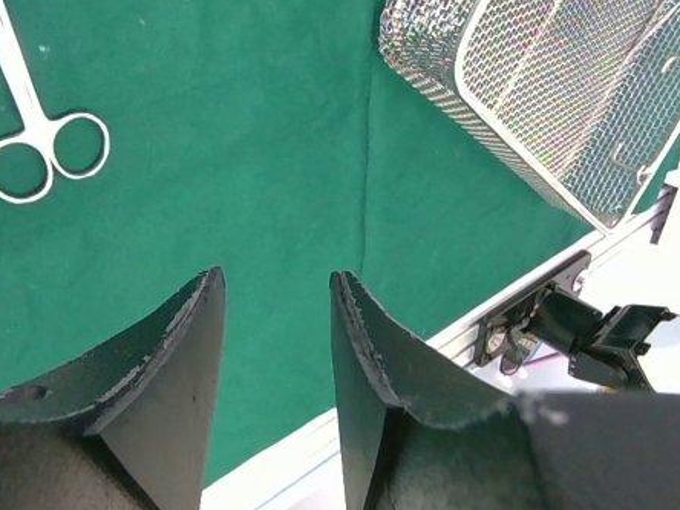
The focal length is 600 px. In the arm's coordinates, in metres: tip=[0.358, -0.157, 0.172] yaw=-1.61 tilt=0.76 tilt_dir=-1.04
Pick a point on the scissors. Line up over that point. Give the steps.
Scissors: pixel (39, 132)
Spot straight below the gripper: (66, 114)
Error right in the image ≈ -0.013 m
Error up in the image ≈ -0.005 m
Image right, in the arm's axes = (cos(yaw), sin(yaw)) = (cos(-1.61), sin(-1.61)) = (-0.039, -0.999)
Image up, in the arm's axes = (-sin(yaw), cos(yaw)) = (0.999, -0.039)
Move = error right × image right + error up × image up = -0.013 × (-0.039, -0.999) + (-0.005) × (0.999, -0.039) = (-0.004, 0.013) m
New position = tip + move = (0.358, -0.157) + (-0.004, 0.013) = (0.354, -0.144) m
Length of the move = √((-0.004)² + 0.013²) = 0.014 m
Lined up to begin with (within 0.02 m)? 0.014 < 0.02, so yes
